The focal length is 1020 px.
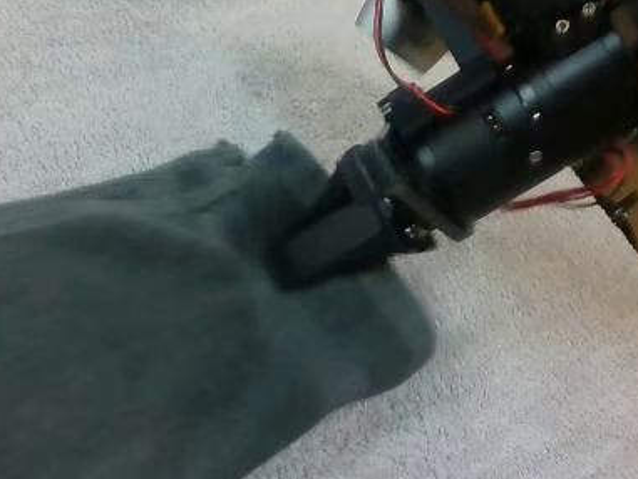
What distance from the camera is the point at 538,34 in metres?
0.420

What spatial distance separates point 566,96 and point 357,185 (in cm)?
9.4

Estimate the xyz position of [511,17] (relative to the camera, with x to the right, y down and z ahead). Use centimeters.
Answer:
(7.9, -9.1, 42.4)

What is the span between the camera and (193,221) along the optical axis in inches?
18.79

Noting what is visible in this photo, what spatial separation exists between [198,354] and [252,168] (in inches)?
4.30

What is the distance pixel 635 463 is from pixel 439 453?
0.466 feet

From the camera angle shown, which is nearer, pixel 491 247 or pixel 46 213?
pixel 46 213

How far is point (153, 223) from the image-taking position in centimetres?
46.0

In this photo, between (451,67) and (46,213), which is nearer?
(46,213)

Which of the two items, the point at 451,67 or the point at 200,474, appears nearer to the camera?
the point at 200,474

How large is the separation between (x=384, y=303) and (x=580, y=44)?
176 millimetres

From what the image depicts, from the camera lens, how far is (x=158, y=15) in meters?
0.554

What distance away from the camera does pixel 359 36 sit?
63.8 centimetres

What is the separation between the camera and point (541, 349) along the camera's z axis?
1.922ft

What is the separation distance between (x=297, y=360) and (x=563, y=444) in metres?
0.176

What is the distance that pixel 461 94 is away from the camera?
16.83 inches

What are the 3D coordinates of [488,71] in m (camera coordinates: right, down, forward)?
(0.070, -0.070, 0.425)

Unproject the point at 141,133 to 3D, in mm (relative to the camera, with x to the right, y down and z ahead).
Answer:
(-88, -53, 508)

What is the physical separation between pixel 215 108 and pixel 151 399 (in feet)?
0.593

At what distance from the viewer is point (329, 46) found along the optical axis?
0.617 meters

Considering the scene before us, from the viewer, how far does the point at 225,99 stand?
0.550 metres
